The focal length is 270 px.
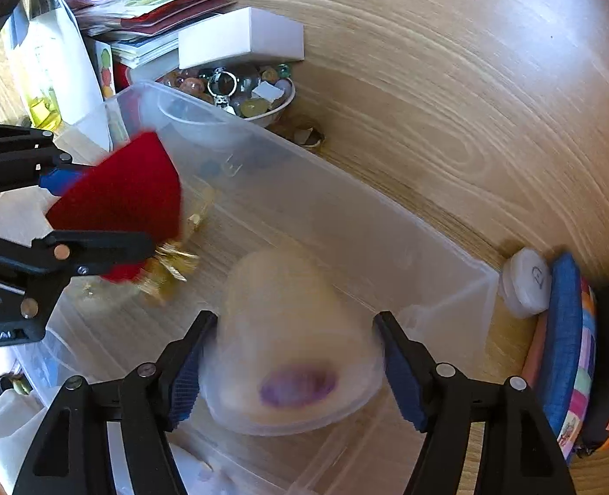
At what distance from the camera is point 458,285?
0.417ft

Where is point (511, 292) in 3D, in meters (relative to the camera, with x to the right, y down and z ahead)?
(0.190, 0.040, 0.191)

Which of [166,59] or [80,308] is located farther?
[166,59]

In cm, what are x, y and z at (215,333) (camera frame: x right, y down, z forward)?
(-3.3, 3.3, 9.4)

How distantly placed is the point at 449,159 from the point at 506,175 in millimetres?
53

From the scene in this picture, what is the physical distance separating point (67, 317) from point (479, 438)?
1.036 feet

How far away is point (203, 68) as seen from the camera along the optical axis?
16.1 centimetres

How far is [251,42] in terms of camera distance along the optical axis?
0.13 metres

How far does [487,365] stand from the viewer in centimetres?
16.6

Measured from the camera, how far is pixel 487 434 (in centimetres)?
5.3

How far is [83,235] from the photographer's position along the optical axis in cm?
8.3

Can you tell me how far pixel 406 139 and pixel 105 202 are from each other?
0.720 feet

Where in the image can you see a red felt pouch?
[124,190]

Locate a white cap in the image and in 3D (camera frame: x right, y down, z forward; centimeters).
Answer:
(525, 282), at (20.0, 3.1, 18.0)

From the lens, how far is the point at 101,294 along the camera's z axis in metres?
0.14

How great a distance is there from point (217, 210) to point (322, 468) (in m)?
0.18

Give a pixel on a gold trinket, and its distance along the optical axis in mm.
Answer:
(172, 265), 131 mm

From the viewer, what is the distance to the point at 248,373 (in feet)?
0.26

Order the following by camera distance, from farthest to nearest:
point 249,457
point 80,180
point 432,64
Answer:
point 432,64 > point 249,457 > point 80,180

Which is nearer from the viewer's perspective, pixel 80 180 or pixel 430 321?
pixel 80 180

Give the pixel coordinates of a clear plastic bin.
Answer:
(342, 221)
